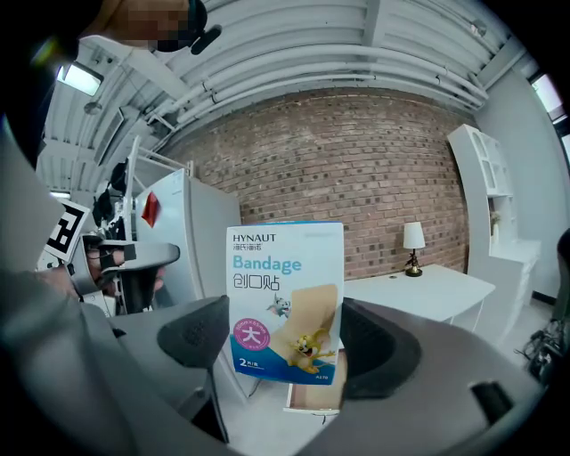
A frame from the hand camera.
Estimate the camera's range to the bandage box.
7.7 cm
